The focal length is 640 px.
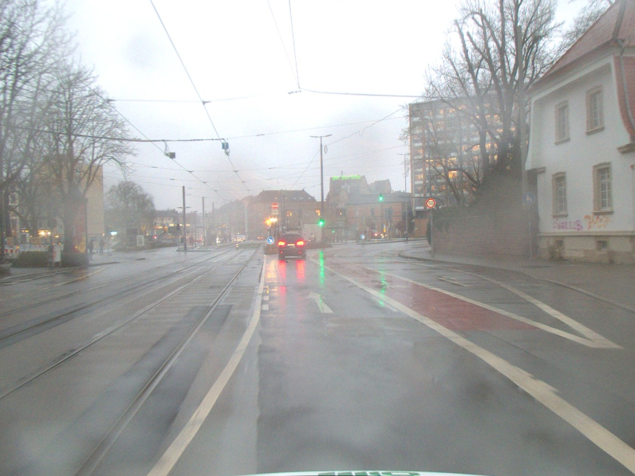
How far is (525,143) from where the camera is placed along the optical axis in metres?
34.4

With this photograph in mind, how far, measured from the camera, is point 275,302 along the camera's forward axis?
59477mm

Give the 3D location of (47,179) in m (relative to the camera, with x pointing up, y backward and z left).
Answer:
(3.61, -41.91, 17.42)

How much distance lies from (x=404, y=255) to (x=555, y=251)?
12648mm

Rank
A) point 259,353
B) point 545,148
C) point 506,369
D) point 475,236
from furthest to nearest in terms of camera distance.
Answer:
point 475,236 > point 545,148 > point 259,353 > point 506,369

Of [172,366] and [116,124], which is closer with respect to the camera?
[172,366]

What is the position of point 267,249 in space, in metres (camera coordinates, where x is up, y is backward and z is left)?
(-0.93, -55.21, 4.29)

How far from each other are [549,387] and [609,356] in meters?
2.32

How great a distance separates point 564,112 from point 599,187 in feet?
15.8

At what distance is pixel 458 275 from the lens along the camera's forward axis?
4050 centimetres

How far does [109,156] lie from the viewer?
44522 mm

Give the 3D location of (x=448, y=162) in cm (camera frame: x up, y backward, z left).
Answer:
(533, -4694, -968)

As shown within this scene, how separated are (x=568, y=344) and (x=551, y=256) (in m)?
22.6

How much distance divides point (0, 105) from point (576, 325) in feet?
80.9

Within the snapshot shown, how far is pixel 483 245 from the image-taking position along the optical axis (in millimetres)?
40178

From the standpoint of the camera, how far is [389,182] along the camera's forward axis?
41251 mm

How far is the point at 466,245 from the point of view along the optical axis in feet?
136

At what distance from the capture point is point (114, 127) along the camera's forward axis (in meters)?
41.6

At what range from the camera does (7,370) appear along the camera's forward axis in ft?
25.1

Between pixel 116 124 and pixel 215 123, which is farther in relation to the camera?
pixel 116 124

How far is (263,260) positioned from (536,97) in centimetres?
2976

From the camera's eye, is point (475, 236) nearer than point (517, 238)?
No

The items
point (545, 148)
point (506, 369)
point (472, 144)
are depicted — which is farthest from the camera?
point (472, 144)
